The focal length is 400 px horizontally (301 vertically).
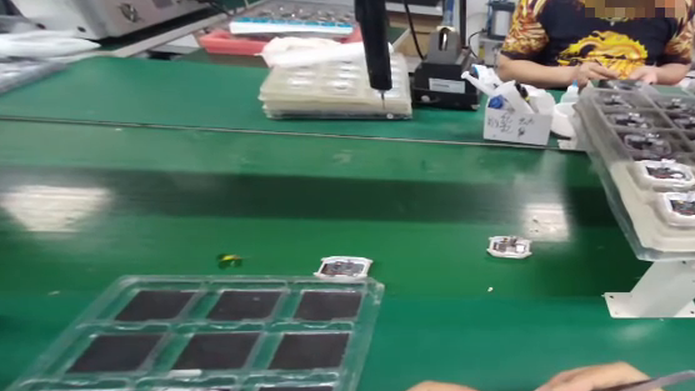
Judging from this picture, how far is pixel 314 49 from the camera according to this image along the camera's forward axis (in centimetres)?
98.1

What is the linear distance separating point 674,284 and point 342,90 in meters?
0.702

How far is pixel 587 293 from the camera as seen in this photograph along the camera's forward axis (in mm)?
357

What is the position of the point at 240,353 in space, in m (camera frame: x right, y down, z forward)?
(-0.086, 0.183, 0.402)

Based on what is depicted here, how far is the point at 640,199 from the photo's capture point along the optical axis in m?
0.245

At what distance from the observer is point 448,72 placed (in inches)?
29.36

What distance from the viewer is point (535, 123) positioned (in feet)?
2.013

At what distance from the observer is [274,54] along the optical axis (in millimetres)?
964

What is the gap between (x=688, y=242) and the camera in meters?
0.203

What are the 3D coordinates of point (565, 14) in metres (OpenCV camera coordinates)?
(0.519, -0.620, 0.938)

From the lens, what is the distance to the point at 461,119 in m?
0.760

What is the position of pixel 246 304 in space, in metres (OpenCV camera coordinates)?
(-0.088, 0.140, 0.447)

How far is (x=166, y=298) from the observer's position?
1.575 ft
